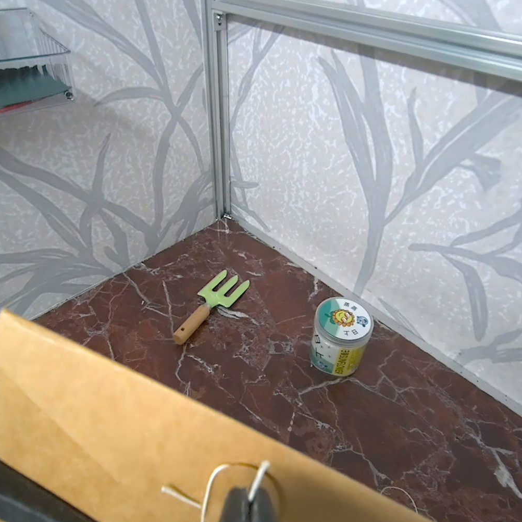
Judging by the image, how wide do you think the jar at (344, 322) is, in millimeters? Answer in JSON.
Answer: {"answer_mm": 76}
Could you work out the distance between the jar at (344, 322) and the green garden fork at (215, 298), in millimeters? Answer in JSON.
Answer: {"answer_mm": 244}
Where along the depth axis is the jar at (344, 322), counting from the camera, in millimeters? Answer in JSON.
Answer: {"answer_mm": 514}
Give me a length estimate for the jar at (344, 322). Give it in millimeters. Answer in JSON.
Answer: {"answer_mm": 110}
